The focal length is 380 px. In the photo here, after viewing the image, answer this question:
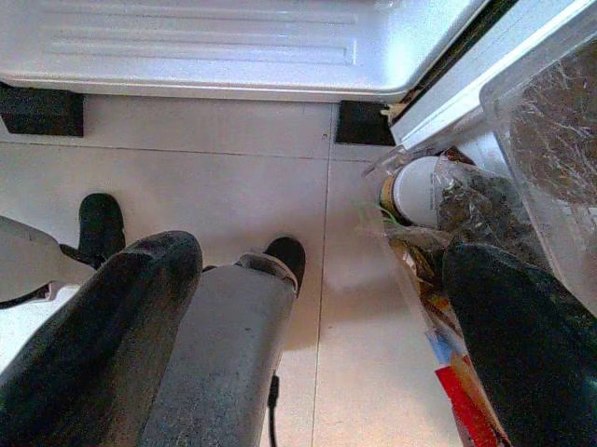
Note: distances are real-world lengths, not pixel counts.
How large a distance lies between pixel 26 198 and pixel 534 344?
30.31 inches

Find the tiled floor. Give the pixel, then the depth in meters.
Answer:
(233, 186), 0.632 meters

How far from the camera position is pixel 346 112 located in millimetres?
586

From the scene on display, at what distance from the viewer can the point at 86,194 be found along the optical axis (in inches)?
25.15

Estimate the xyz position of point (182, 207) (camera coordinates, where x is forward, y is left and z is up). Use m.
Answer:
(0.638, 0.197, 0.021)

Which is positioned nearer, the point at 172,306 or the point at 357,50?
the point at 172,306

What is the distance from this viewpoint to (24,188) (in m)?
0.641

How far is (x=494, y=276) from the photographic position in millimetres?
79

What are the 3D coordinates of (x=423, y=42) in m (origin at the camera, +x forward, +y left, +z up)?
(0.414, -0.138, 0.195)

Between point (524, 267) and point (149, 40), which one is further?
point (149, 40)

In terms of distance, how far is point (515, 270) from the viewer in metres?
0.077

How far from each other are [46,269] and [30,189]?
33.8 centimetres

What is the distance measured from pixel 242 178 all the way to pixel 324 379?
369 millimetres

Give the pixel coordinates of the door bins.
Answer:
(551, 121)

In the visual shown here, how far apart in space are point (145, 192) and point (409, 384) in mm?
552

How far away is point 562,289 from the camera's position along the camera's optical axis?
0.071 m

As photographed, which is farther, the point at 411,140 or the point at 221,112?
the point at 221,112

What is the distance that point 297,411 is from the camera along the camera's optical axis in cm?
65.0

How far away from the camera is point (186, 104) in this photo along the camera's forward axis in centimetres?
61.6
